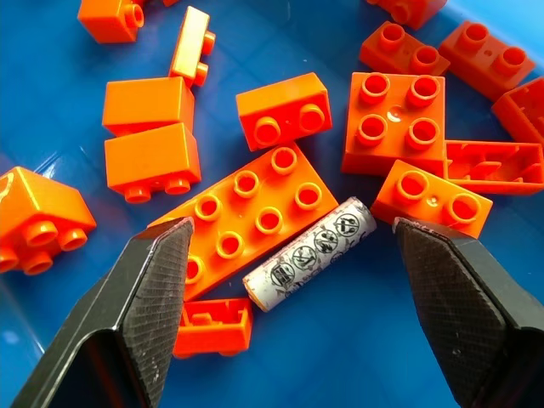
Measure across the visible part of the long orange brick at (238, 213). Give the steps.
Physical size ~ 3.1 cm
Edge pixels: (218, 182), (264, 254)
Apparent size = sqrt((264 - 218)**2 + (254 - 182)**2) = 85 px
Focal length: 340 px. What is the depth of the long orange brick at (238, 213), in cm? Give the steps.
Distance from the camera = focal length * physical size / apparent size = 340 * 3.1 / 85 = 12.4 cm
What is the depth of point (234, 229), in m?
0.115
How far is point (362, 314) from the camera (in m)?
0.109
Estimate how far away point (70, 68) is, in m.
0.152
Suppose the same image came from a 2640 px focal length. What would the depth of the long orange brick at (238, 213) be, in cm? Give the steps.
Distance from the camera = focal length * physical size / apparent size = 2640 * 3.1 / 85 = 96.3 cm
